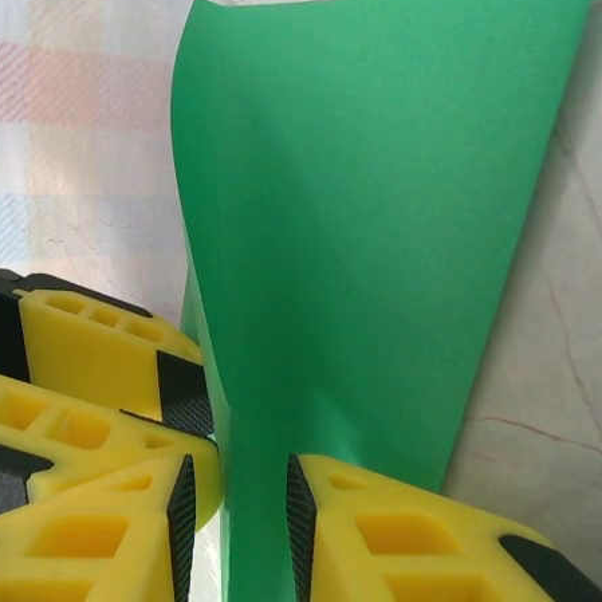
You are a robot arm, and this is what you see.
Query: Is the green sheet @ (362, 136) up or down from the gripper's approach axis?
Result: up
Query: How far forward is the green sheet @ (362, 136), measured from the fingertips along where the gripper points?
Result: 0.03 meters
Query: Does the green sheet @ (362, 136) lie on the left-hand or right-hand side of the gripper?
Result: right
